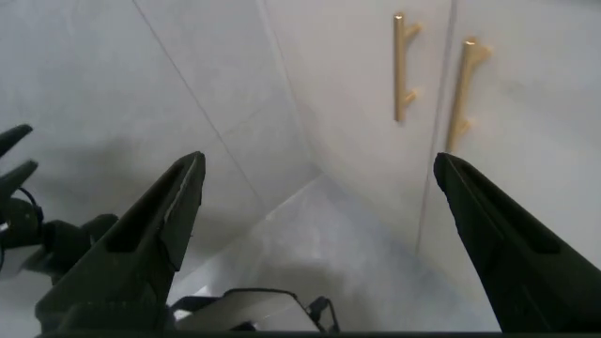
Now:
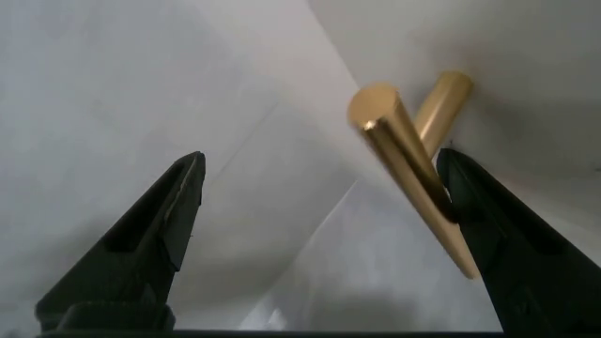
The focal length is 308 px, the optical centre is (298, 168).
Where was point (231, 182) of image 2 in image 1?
[230, 144]
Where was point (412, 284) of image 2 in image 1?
[346, 261]
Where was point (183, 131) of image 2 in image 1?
[217, 90]
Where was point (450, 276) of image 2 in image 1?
[375, 259]
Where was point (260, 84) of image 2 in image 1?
[282, 74]
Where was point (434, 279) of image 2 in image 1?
[363, 260]
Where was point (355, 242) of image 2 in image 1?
[307, 223]
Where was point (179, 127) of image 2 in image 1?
[216, 85]
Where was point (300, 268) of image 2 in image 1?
[256, 235]
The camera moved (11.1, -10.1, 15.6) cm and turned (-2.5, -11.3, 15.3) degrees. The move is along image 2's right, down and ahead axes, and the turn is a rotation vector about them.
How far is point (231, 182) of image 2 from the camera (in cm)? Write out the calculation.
In image 1: (230, 144)
Lens distortion: small
Without the rotation = (230, 144) rotated by (2.5, 11.3, -15.3) degrees = (285, 142)
Shift in x = 285 - 231 = 54 px
Pixels from centre = 285 - 298 = -13 px
Depth = (focal length * move right - pixels from centre * move ahead) / shift = (308 * 11.1 - (-13) * 15.6) / 54 = (3418.8 - (-202.8)) / 54 = 3621.6 / 54 = 67.1 cm
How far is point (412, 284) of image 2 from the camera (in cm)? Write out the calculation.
In image 1: (346, 261)
Lens distortion: small
Without the rotation = (346, 261) rotated by (2.5, 11.3, -15.3) degrees = (432, 227)
Shift in y = 227 - 284 = -57 px
Pixels from centre = 227 - 168 = 59 px
Depth = (focal length * move down - pixels from centre * move ahead) / shift = (308 * (-10.1) - 59 * 15.6) / (-57) = (-3110.8 - 920.4) / (-57) = -4031.2 / (-57) = 70.7 cm
